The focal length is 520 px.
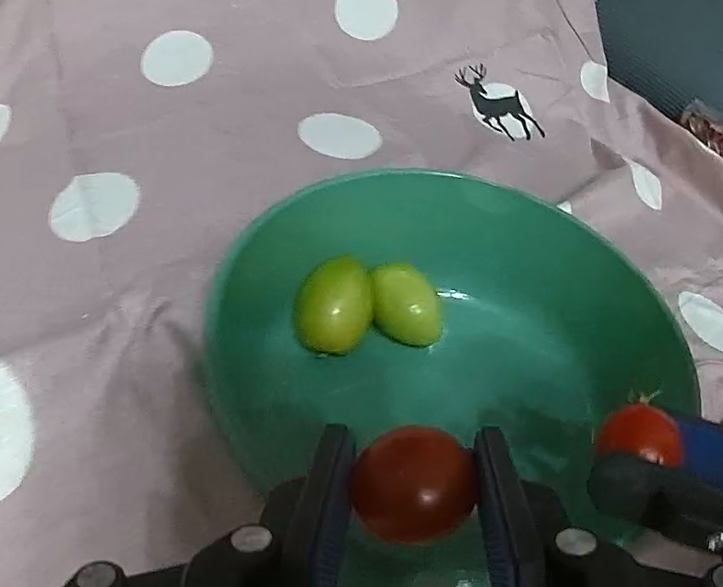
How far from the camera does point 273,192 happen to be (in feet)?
1.180

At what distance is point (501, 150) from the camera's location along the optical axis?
477 millimetres

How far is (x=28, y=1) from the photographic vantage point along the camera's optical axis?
1.212 ft

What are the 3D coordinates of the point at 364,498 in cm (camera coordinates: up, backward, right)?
(-4.3, -10.4, 0.0)

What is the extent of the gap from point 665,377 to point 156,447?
0.230 m

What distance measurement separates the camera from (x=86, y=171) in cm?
34.6

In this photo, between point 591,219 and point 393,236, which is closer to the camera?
point 393,236

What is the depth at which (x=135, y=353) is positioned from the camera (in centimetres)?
22.5

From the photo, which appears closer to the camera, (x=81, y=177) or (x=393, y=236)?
(x=393, y=236)

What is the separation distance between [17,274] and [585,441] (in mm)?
349

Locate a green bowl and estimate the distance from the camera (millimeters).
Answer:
(503, 232), 282 millimeters

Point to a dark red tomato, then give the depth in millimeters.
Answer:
[413,482], 103 millimeters

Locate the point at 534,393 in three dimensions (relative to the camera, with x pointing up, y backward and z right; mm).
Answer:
(-55, -271, 94)

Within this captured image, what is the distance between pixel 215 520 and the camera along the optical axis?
0.183 m

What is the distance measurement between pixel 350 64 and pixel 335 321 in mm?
347

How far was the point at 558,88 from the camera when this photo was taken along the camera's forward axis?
0.537m

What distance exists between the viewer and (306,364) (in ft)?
0.863

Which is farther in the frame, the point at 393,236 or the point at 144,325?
the point at 393,236

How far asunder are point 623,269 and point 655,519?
16.2cm
